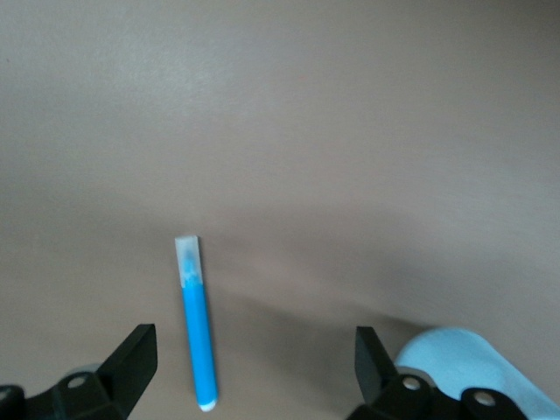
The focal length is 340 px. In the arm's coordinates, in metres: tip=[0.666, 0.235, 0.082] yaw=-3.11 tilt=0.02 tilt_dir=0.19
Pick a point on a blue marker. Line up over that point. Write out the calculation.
Blue marker: at (196, 338)
Going straight down, the gripper lands at: (268, 279)
Gap right in the image ≈ -0.053 m
Gap up in the image ≈ -0.041 m
Image right, in the arm's axes = (cos(yaw), sin(yaw)) = (cos(-3.11), sin(-3.11)) = (-1.000, -0.032)
Image up, in the arm's axes = (-sin(yaw), cos(yaw)) = (0.032, -1.000)
Move = gap right * image right + gap up * image up = -0.053 * (-1.000, -0.032) + (-0.041) * (0.032, -1.000) = (0.052, 0.043) m
New position = tip + move = (0.666, 0.235) + (0.052, 0.043) = (0.718, 0.278) m
Distance to move = sqrt(0.052^2 + 0.043^2) = 0.067 m
Lined up to begin with (within 0.02 m)? 0.067 >= 0.02, so no
